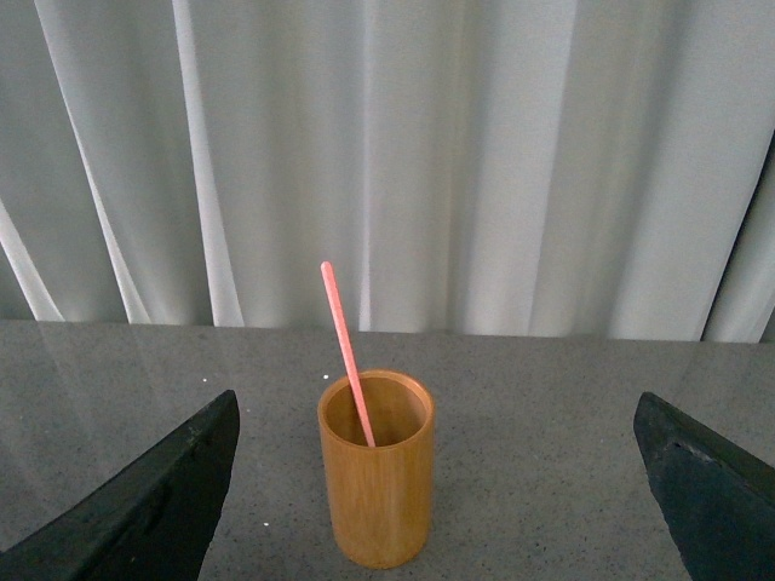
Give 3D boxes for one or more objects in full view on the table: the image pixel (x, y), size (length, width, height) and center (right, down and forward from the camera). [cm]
- orange cup: [380, 496], [7.8, 7.7, 13.1], [-0.7, 14.0, 36.6] cm

